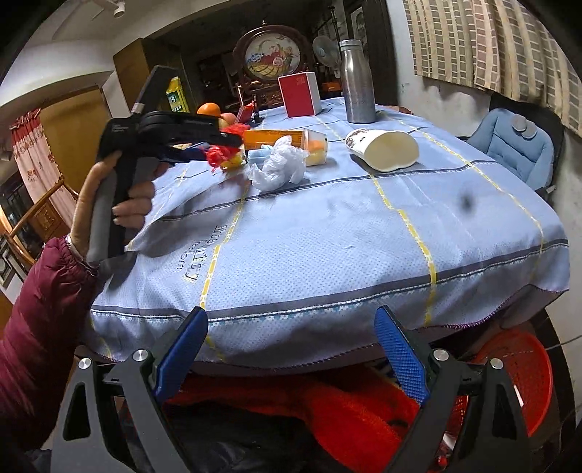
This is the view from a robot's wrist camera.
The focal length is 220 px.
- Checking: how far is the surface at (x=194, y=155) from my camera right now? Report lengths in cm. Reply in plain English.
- From where the picture was taken, the surface at (x=194, y=155) is about 27.1 centimeters away.
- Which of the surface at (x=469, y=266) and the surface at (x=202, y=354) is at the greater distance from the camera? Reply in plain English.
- Between the surface at (x=469, y=266) and the surface at (x=202, y=354), the one lying at greater depth is the surface at (x=202, y=354).
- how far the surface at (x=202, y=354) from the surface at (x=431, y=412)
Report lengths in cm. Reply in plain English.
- Taking depth into account, the surface at (x=202, y=354) and the surface at (x=431, y=412) are 15.9 centimeters apart.
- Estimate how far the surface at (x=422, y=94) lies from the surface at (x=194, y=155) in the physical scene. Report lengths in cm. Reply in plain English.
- The distance separating the surface at (x=194, y=155) and the surface at (x=422, y=94) is roughly 168.7 centimeters.
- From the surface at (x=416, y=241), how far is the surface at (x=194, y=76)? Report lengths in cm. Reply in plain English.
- The straight-line distance between the surface at (x=416, y=241) and the surface at (x=194, y=76) is 461.0 centimeters.
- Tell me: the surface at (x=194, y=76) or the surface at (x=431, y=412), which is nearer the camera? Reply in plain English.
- Of the surface at (x=194, y=76) and the surface at (x=431, y=412), nearest the camera position is the surface at (x=431, y=412).
